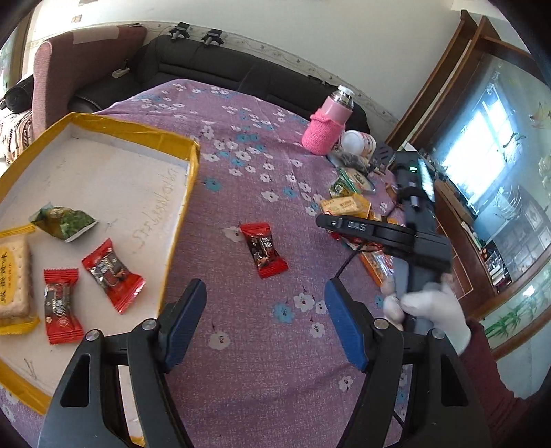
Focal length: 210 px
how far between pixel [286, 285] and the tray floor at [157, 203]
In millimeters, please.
They're about 169 mm apart.
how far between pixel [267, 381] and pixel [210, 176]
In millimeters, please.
They're about 258 mm apart.
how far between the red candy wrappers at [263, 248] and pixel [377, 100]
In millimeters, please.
They're about 1917 mm apart.
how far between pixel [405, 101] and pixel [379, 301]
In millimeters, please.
They're about 2027 mm apart.
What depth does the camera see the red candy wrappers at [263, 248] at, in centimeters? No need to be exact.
About 23 cm from the camera.
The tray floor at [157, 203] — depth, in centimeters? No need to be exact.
22 cm from the camera.
